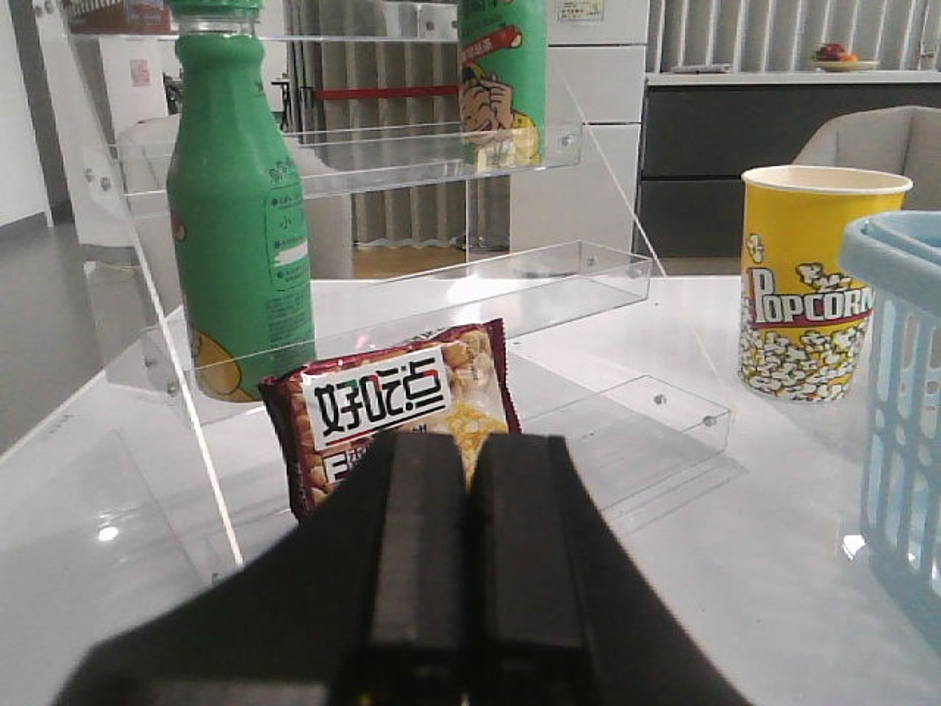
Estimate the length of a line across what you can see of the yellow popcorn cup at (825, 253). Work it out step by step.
Real span ≈ 19.4 cm
Endpoints: (824, 401), (826, 167)
Span in the image = sqrt((826 - 824)^2 + (401 - 167)^2) = 234 px
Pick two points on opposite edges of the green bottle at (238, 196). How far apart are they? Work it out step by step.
Real span ≈ 6.4 cm
Endpoints: (169, 205), (302, 189)
Span in the image = sqrt((302 - 169)^2 + (205 - 189)^2) = 134 px
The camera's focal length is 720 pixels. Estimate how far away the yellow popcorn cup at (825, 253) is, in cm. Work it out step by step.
Distance = focal length * real span / span in the image = 720 * 19.4 / 234 = 59.7 cm
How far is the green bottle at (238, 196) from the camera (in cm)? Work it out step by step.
Distance = focal length * real span / span in the image = 720 * 6.4 / 134 = 34.4 cm
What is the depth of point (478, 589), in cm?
7.8
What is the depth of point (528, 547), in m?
0.08
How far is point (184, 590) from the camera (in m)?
0.39
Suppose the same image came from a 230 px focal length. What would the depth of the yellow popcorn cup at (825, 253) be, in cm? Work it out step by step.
Distance = focal length * real span / span in the image = 230 * 19.4 / 234 = 19.1 cm
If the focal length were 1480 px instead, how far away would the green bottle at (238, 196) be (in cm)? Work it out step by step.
Distance = focal length * real span / span in the image = 1480 * 6.4 / 134 = 70.7 cm
